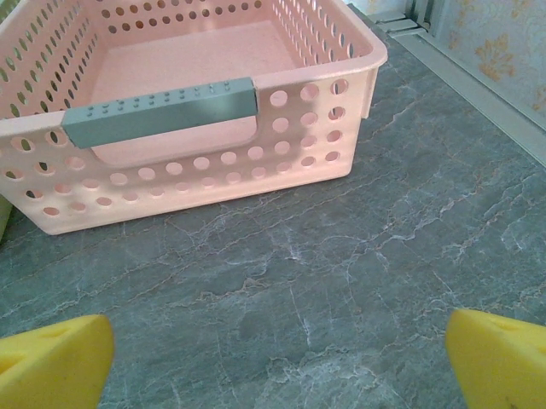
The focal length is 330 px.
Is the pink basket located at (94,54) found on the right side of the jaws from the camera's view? no
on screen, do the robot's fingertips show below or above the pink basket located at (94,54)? below
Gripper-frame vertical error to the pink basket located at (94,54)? up by 6.0cm
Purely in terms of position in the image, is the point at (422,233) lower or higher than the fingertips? higher
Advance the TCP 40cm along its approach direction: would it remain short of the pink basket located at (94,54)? no
